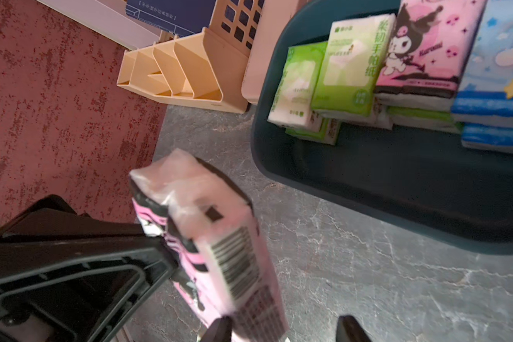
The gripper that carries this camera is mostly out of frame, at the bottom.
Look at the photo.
Input: To aim the TCP right at the green packet @ (358, 38), is that up or down in the image?
[A] down [B] up
Output: B
Input: How far to the side of the end effector does the green packet @ (358, 38) lie?
[A] left by 61 millimetres [B] right by 61 millimetres
Output: B
Input: How far does the green packet @ (358, 38) lie from the point of view of this shot?
[A] 208 millimetres [B] 109 millimetres
Output: A
Input: from the fingertips, is the dark teal storage box @ (491, 202) under 80 millimetres away
[A] Yes [B] No
Output: B
